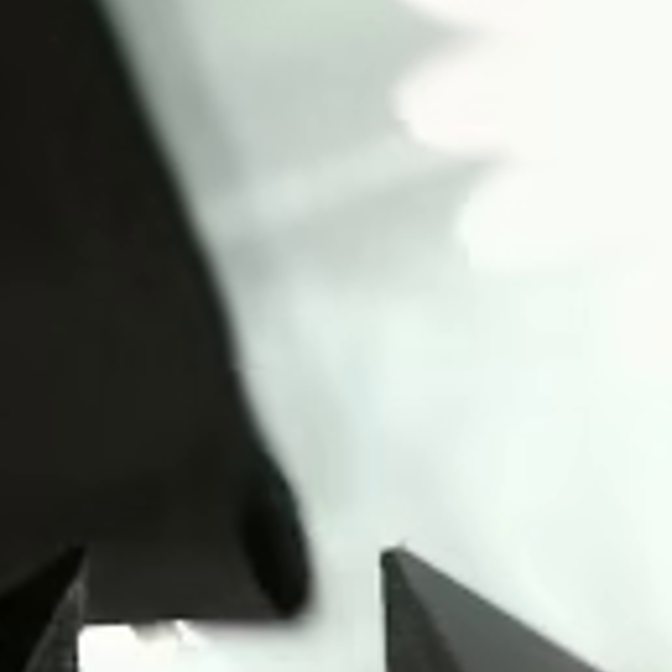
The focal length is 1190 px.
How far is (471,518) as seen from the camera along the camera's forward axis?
0.221 m

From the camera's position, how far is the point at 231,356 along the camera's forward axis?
0.216 m

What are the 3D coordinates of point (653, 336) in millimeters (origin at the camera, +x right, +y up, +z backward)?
(50, 0, -194)

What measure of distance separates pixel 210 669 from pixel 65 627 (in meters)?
0.095

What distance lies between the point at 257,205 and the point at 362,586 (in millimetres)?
82

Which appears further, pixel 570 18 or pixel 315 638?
pixel 315 638

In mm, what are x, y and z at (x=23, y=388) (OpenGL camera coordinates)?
(-62, -10, -232)

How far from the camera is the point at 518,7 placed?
0.173 meters

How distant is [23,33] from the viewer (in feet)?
0.635

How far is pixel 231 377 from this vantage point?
219mm

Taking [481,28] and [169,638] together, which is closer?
[481,28]

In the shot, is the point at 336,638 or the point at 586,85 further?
the point at 336,638

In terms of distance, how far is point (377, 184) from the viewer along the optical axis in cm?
19.2

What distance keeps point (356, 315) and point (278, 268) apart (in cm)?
1.6

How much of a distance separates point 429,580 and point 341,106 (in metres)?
0.074

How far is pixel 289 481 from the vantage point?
227 mm

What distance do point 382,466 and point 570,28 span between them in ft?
0.281

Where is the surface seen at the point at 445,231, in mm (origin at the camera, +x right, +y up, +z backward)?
(17, 17, -193)

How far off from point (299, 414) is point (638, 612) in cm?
7.1

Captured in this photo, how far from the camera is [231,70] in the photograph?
18.8cm

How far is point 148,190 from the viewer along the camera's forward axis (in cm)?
20.3
